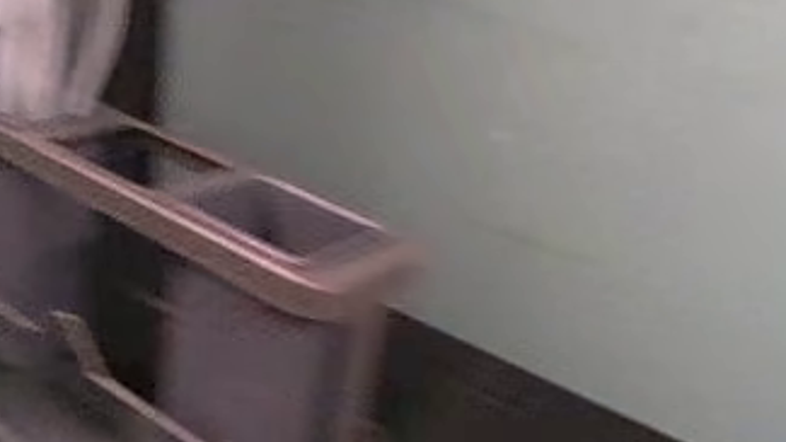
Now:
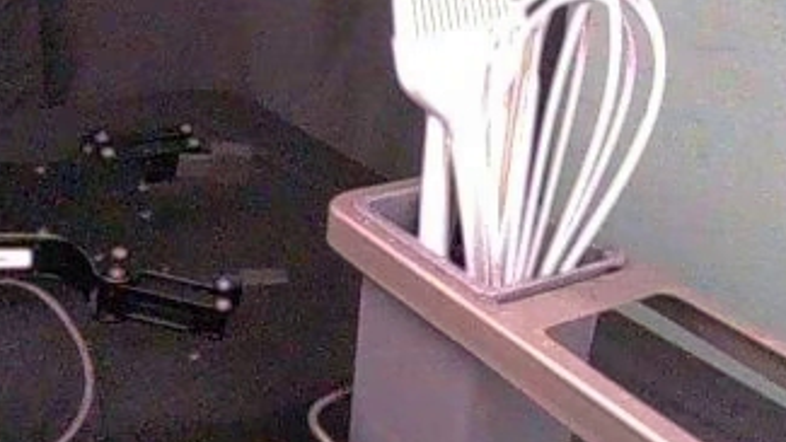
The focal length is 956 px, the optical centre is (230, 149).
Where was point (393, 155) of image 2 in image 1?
hidden
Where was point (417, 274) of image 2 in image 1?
out of view
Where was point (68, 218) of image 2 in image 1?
out of view
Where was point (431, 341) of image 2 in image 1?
out of view
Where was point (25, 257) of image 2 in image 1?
out of view
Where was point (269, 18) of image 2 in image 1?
out of view
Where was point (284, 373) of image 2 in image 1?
out of view
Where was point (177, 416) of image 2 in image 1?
out of view
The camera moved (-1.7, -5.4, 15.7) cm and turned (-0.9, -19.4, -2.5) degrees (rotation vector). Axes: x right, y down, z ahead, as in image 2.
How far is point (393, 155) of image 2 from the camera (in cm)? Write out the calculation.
In image 1: hidden, so can't triangulate
Depth: about 97.7 cm
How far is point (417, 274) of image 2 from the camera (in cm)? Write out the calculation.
In image 1: out of view, so can't triangulate
Depth: about 25.8 cm
